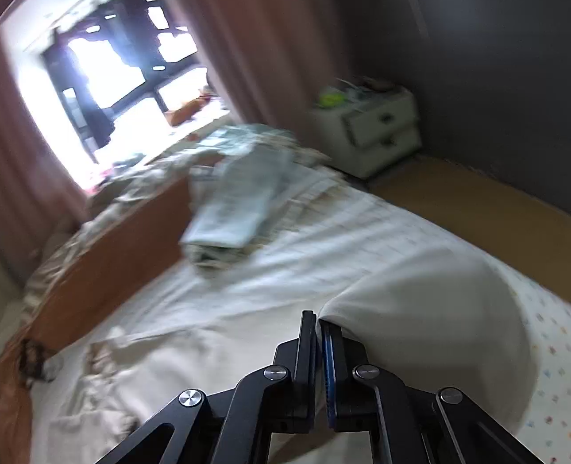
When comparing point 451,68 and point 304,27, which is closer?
point 451,68

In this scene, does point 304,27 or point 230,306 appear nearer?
point 230,306

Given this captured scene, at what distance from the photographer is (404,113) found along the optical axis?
3.710 feet

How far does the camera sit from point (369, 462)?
179 mm

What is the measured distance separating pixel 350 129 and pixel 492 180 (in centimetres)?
68.9

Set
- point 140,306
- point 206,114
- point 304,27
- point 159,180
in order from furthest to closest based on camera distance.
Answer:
point 206,114 → point 304,27 → point 159,180 → point 140,306

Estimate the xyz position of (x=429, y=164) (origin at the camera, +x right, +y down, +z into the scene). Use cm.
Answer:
(74.1, -36.9, 126.4)

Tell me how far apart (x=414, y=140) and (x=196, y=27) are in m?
1.24

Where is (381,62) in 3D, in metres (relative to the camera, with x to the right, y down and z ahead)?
(0.468, -0.897, 1.165)

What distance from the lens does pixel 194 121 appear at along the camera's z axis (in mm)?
1704

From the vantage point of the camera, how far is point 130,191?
808 mm

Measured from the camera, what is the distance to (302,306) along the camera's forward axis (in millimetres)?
371

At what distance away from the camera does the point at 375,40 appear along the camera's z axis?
3.594ft

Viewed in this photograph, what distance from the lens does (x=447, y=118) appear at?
3.374ft

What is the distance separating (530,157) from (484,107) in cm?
27.6

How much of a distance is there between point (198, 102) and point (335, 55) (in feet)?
3.44

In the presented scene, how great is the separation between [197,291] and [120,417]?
305 millimetres

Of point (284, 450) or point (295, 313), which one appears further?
point (295, 313)

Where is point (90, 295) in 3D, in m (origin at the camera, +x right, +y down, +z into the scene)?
(-0.609, 0.182, 0.673)

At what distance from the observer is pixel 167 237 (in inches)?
28.32

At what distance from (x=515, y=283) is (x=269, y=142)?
69.4cm

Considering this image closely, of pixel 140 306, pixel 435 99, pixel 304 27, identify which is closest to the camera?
pixel 140 306

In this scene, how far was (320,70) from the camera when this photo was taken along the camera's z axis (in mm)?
1300
